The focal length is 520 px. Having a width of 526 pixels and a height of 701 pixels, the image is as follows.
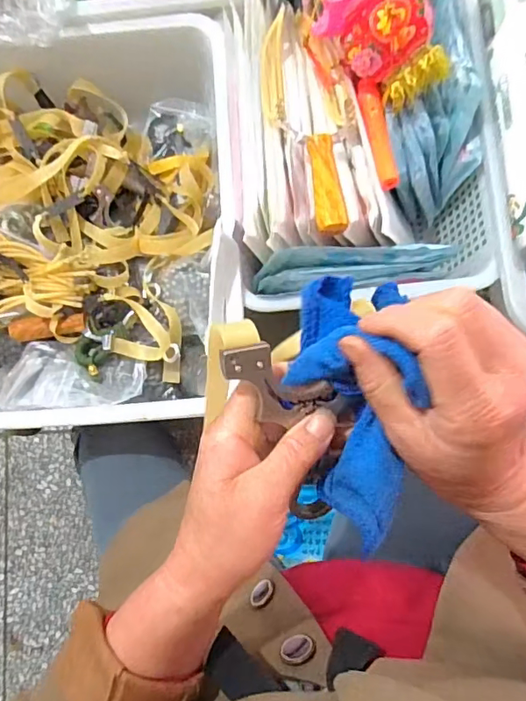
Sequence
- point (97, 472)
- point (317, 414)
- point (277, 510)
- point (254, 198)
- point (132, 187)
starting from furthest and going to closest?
point (132, 187) → point (97, 472) → point (254, 198) → point (317, 414) → point (277, 510)

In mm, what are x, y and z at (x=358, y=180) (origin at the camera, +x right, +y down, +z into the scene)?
(98, -174, 576)

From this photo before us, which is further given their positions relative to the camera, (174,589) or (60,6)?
(60,6)

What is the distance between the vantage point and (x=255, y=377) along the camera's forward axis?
0.894 feet

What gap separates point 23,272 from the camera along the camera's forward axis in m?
0.600

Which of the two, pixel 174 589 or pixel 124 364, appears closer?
pixel 174 589

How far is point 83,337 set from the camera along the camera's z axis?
0.612 meters

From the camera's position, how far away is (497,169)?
21.98 inches

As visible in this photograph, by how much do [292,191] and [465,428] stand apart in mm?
380

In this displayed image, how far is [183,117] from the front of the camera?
2.362ft

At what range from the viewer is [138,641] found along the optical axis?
0.881 feet

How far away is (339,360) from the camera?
26.3 centimetres

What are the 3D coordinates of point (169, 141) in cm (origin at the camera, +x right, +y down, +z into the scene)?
(-12.5, -27.2, 70.9)

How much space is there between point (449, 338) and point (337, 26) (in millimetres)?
467

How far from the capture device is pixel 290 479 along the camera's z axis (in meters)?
0.265

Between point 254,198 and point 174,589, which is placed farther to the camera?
point 254,198

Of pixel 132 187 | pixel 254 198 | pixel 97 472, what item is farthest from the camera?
pixel 132 187

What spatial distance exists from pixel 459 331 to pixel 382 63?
1.355ft

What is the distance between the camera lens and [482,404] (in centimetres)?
23.0

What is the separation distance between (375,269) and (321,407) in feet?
1.038

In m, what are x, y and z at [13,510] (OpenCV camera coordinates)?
(-0.527, 0.339, 1.025)

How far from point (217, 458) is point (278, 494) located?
3.6 cm

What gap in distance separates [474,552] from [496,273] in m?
0.286
